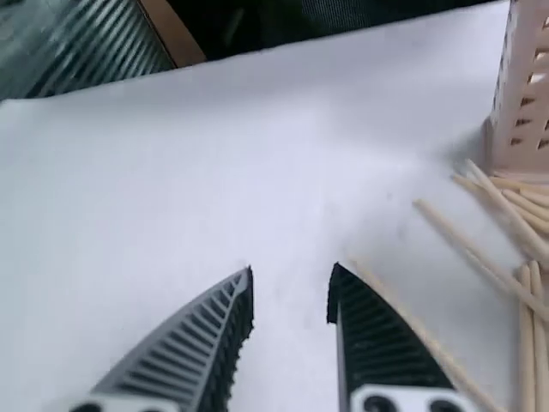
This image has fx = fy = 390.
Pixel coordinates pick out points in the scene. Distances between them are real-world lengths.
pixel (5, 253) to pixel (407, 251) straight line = 320 millimeters
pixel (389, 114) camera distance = 315 millimeters
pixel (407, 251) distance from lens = 235 millimeters
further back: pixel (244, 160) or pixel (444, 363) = Pixel (244, 160)
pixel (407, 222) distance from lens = 248 millimeters
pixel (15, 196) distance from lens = 378 millimeters
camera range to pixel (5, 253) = 327 millimeters
